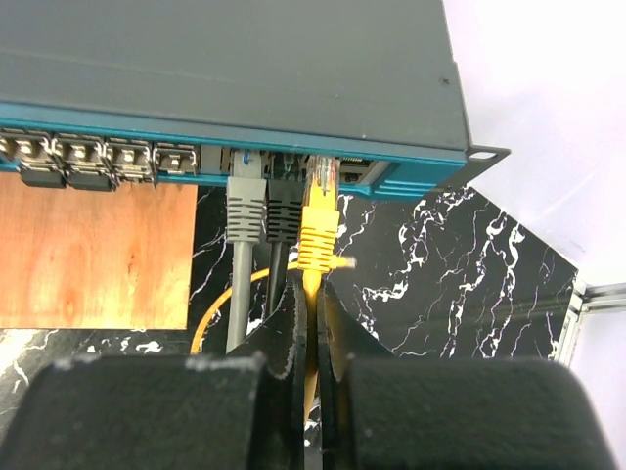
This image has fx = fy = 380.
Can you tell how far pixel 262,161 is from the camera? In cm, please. About 13.8 cm
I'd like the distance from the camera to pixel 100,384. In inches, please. About 1.3 in
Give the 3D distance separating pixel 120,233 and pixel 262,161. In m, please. About 0.317 m
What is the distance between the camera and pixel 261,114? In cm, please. About 12.8 cm
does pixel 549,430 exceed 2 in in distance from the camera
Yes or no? No
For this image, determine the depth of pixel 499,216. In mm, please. About 572 mm
